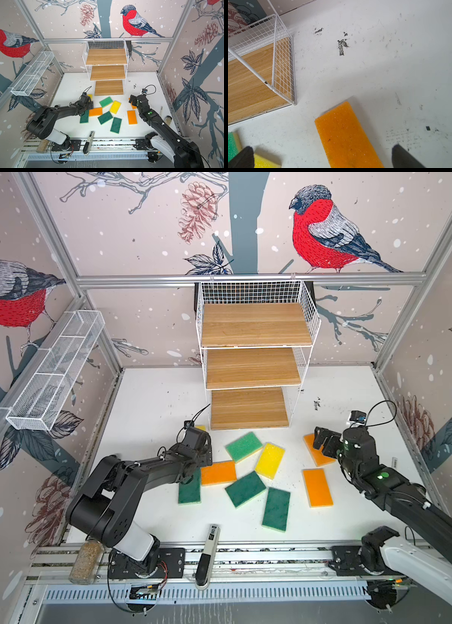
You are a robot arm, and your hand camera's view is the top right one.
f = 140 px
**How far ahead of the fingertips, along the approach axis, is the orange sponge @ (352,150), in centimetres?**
7.2

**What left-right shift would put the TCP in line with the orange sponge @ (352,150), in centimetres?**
4.5 right

